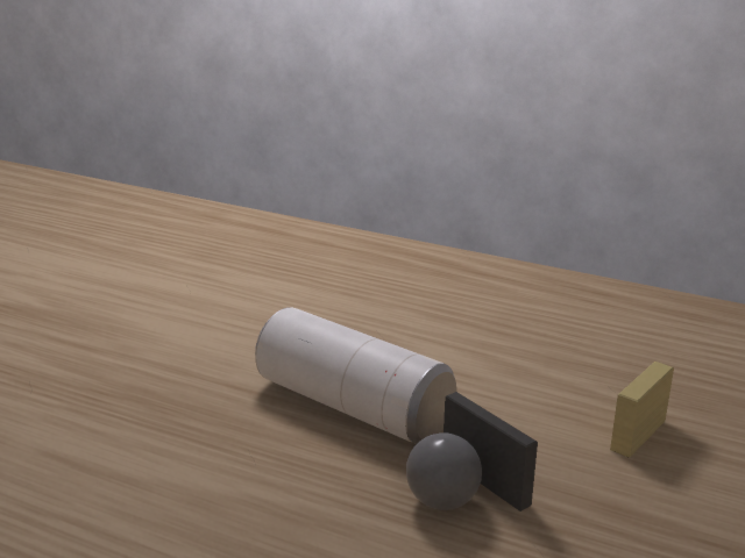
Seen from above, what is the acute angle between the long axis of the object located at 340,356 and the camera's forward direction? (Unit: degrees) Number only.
53
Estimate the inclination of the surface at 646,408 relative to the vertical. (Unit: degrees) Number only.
0
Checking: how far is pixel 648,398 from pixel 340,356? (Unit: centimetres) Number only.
19.3
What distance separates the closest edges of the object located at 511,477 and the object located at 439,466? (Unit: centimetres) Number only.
0.8
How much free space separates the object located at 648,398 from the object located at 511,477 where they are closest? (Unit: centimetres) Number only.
8.0
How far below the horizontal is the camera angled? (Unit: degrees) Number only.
24
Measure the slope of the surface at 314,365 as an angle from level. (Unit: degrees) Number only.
65
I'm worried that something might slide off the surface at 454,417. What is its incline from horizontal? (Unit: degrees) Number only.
90
